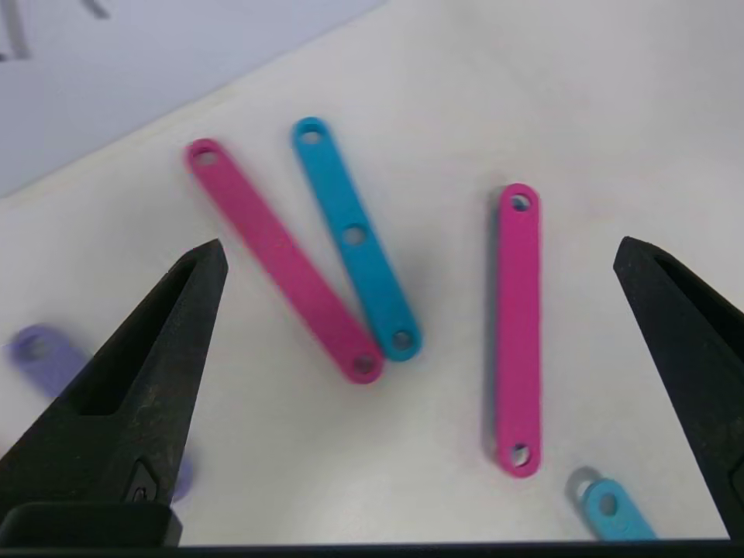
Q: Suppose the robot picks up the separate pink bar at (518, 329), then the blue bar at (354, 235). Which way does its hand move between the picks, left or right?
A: left
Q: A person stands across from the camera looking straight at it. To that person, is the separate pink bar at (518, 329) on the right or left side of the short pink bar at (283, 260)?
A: left
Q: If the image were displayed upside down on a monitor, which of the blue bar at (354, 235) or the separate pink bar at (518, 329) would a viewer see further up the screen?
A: the separate pink bar
